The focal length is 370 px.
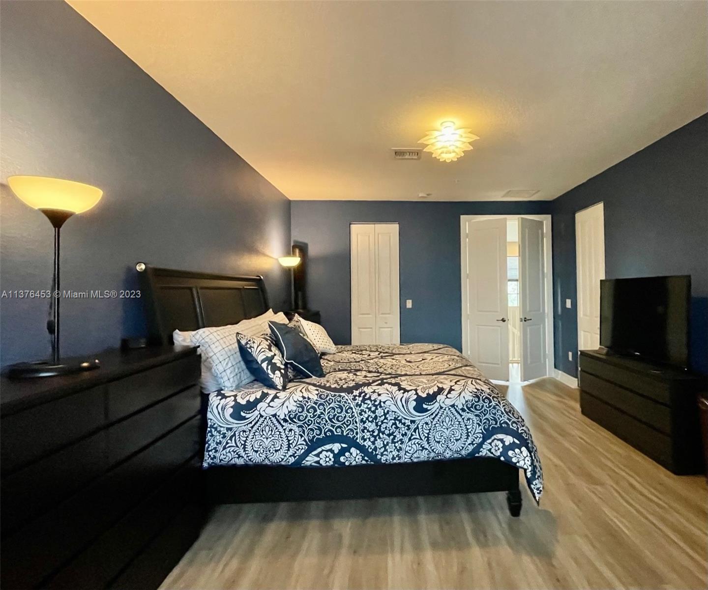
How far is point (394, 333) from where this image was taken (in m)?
5.39

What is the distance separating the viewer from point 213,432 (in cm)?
201

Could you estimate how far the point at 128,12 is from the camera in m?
1.70

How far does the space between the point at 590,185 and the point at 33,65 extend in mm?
5003

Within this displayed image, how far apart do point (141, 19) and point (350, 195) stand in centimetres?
347

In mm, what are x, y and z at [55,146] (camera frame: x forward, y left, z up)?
(1573, 1275, 634)

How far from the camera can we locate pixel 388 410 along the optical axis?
2039 mm

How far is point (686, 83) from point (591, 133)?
0.73m

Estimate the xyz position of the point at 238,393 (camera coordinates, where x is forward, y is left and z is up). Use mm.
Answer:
(2082, 655, -555)

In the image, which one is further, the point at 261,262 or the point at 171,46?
the point at 261,262

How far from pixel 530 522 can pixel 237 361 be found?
1896 millimetres

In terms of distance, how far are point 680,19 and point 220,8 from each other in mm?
2156

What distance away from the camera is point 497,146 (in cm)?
329

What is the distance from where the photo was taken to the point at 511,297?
6.72 m

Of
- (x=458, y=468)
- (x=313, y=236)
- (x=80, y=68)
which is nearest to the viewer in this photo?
(x=80, y=68)

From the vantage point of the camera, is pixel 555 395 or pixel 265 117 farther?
pixel 555 395

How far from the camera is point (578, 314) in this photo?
187 inches

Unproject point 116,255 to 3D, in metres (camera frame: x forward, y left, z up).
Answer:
(1.94, 1.25, 0.21)

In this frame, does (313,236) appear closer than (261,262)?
No

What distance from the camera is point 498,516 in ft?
6.93

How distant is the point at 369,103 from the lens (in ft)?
8.13

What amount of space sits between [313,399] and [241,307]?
4.71 ft

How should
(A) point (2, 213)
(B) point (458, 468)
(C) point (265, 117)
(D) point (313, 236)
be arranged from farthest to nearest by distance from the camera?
(D) point (313, 236), (C) point (265, 117), (B) point (458, 468), (A) point (2, 213)
